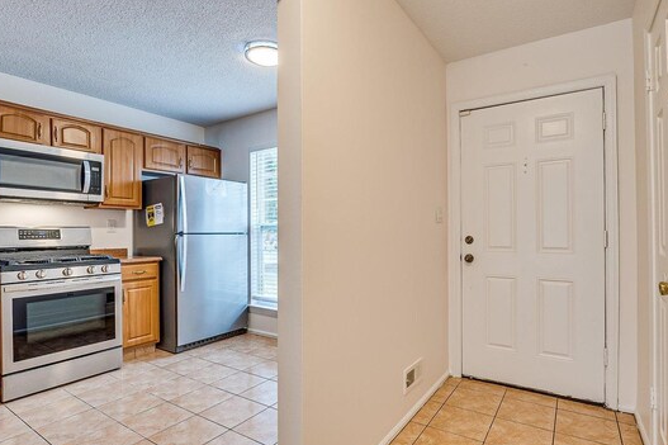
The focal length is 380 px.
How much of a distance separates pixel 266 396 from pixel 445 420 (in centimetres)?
123

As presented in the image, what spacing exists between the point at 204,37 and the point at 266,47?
1.39 ft

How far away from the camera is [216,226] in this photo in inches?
158

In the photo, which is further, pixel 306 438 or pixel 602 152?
pixel 602 152

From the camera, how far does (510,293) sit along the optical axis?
2671 millimetres

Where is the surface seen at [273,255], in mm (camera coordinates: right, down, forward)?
(-673, 372, 4286)

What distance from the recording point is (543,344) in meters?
2.54

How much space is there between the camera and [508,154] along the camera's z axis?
2682mm

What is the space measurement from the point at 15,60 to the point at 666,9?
4.05m

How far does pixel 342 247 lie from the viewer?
1.69 meters

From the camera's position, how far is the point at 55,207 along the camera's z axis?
141 inches

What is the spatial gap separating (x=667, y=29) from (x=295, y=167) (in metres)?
1.54

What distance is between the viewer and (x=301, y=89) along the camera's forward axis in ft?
4.75

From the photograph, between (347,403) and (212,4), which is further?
(212,4)

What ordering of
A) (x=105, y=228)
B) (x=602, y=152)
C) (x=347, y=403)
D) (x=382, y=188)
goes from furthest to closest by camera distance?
(x=105, y=228) > (x=602, y=152) > (x=382, y=188) > (x=347, y=403)

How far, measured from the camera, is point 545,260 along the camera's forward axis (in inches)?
100

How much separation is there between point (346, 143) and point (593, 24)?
6.40 feet

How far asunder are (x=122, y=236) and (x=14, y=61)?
67.9 inches

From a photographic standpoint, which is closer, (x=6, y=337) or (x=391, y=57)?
(x=391, y=57)

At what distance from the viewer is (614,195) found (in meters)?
2.32

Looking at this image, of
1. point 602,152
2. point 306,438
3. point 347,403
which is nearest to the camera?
point 306,438

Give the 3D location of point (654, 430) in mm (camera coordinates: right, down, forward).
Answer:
(1464, 949, 1662)

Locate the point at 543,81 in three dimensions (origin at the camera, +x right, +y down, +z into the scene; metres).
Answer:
(1.44, -0.97, 2.58)
